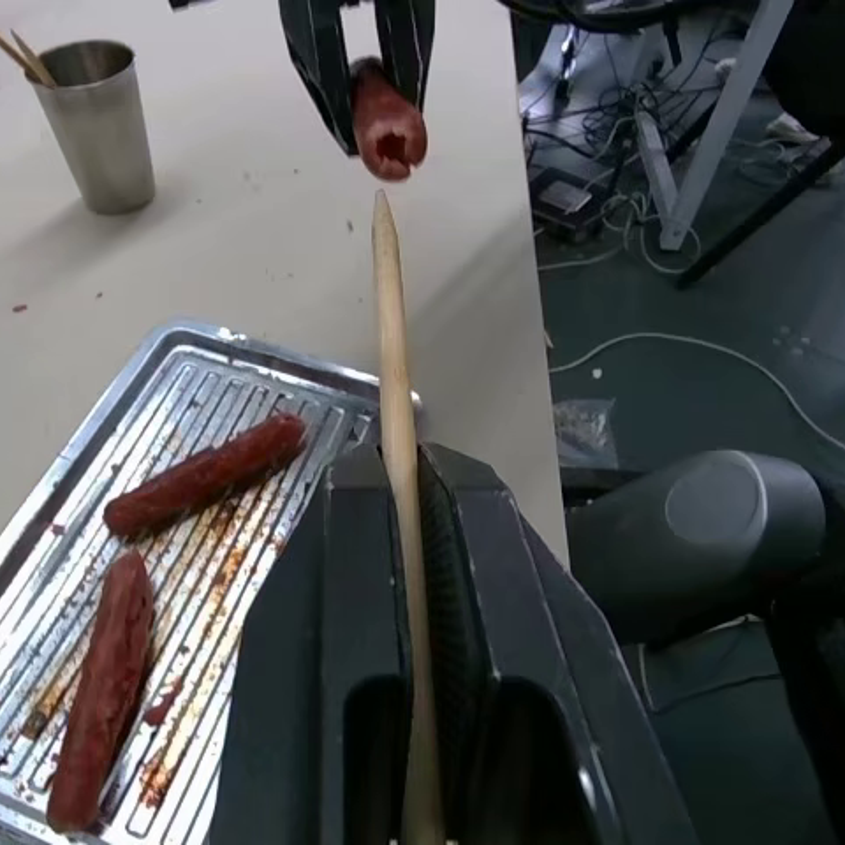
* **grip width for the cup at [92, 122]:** 2.0 in
